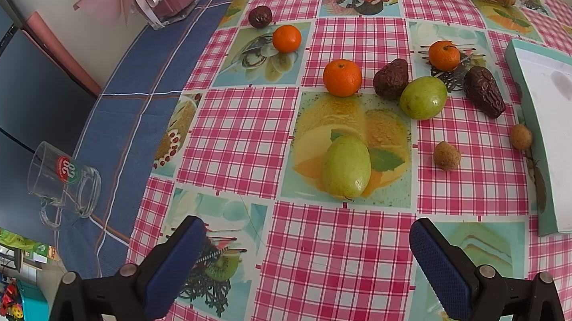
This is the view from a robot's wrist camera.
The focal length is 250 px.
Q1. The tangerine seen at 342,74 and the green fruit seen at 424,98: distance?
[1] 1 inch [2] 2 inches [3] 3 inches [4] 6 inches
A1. [3]

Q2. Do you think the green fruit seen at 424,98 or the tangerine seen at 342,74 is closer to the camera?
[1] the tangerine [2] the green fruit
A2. [2]

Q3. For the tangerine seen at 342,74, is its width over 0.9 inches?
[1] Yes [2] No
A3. [1]

